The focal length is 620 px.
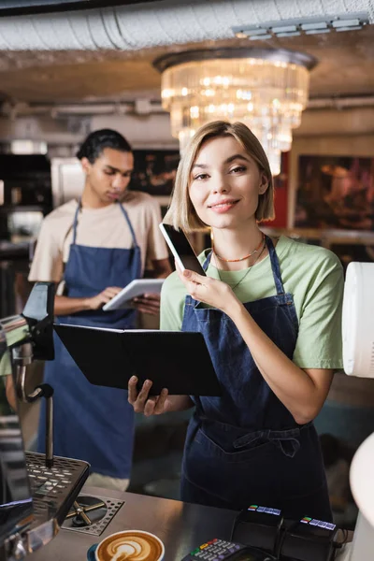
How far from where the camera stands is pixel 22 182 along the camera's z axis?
4.32 metres

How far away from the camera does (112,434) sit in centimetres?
300

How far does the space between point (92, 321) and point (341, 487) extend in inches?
59.0

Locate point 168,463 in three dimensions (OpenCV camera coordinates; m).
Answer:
(-0.10, 0.98, 3.30)

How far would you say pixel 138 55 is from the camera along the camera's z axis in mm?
3809

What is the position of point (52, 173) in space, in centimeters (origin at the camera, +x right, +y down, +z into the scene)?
(-81, -64, 370)

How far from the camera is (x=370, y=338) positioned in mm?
1059

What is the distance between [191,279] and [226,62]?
2.98 metres

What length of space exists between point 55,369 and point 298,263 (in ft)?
5.43

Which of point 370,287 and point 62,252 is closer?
point 370,287

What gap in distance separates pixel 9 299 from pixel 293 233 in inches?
94.5

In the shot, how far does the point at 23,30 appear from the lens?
2098 millimetres

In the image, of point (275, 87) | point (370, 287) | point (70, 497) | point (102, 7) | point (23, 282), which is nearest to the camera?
point (370, 287)

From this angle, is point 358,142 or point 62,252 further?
point 358,142

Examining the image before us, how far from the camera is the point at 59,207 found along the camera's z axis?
124 inches

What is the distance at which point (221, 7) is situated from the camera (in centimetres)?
185

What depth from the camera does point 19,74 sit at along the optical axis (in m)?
4.12

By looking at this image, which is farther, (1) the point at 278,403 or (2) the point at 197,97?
(2) the point at 197,97

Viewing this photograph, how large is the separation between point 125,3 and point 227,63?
2418 mm

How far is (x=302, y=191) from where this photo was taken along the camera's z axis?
526cm

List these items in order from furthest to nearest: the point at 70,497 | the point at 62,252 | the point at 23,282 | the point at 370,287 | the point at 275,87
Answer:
the point at 275,87, the point at 23,282, the point at 62,252, the point at 70,497, the point at 370,287

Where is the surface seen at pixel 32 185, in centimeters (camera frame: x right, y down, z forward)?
(-105, -64, 417)

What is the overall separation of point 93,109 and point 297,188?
1962 mm
